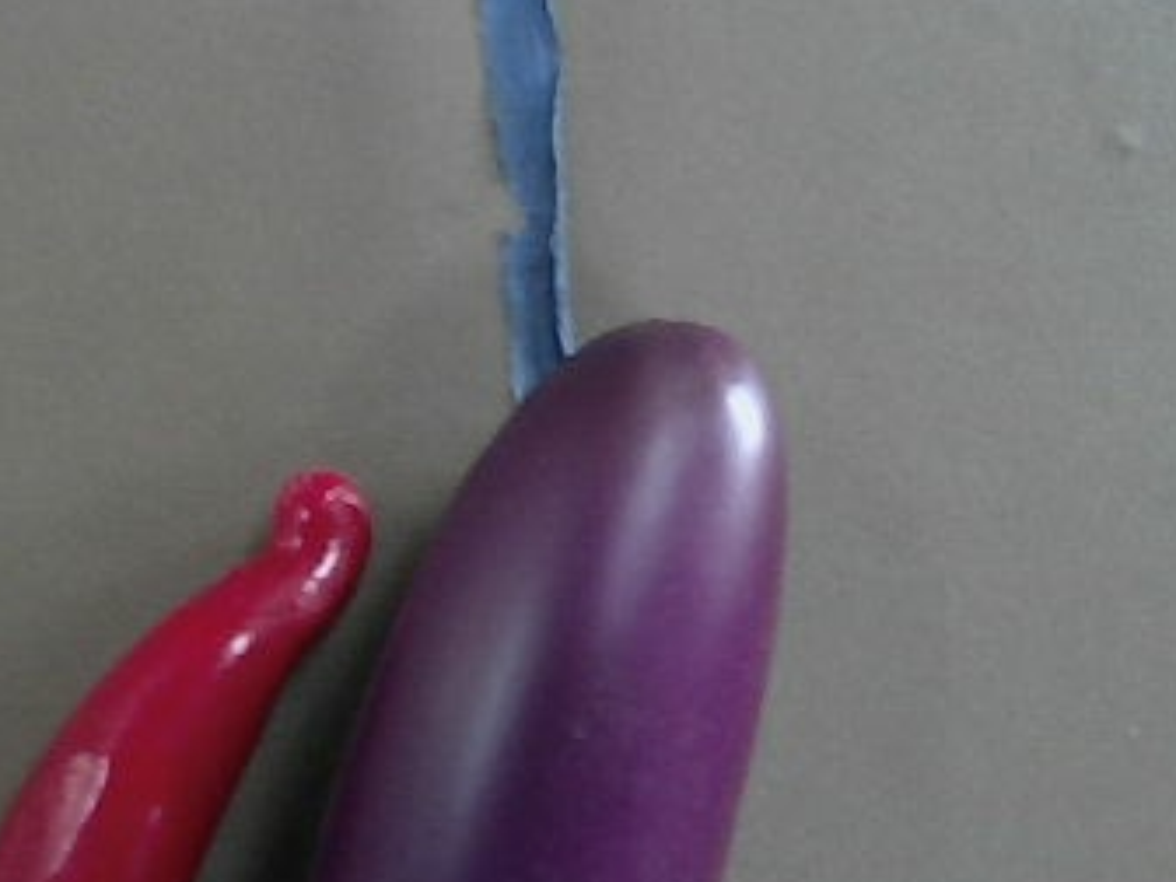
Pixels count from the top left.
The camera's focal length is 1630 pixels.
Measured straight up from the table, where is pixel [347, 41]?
Its height is 0.0 cm.

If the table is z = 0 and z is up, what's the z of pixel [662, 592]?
Its height is 3.6 cm.

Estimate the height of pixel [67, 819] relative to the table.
It's 1.8 cm up.

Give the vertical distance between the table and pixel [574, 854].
It's 3.9 cm up.

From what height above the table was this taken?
The camera is at 19.0 cm.

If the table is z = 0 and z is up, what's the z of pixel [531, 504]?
Its height is 2.8 cm.

